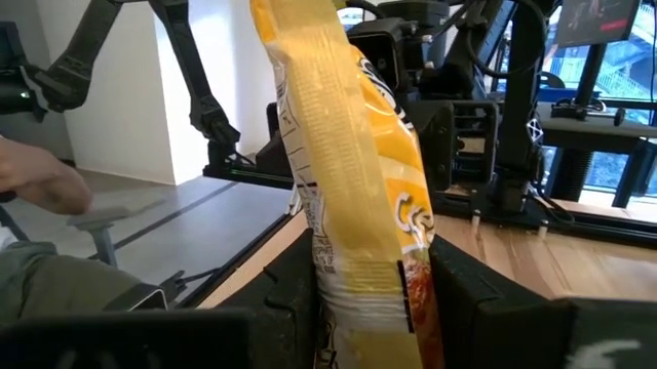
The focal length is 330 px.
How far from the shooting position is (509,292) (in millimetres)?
65

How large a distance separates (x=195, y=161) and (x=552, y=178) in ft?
9.768

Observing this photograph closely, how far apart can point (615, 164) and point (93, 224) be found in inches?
130.67

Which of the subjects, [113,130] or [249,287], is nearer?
[249,287]

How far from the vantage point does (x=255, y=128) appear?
3.814 m

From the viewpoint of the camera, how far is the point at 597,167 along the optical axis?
265.8 centimetres

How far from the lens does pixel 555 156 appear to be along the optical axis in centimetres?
146.5

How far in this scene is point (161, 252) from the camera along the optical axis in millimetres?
2078

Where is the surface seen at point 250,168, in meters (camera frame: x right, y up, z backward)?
(-0.196, 0.040, -0.786)

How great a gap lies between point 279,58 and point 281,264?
0.049m

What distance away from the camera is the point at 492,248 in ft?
1.699

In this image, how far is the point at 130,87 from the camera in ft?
9.569

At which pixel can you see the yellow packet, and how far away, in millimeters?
(358, 288), 76 millimeters

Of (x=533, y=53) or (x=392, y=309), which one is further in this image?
(x=533, y=53)

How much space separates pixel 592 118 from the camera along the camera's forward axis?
0.817 meters

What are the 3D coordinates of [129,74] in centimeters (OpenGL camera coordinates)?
(-177.9, 97.0, -286.9)

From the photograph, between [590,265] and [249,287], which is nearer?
[249,287]

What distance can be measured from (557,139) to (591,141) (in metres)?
0.069
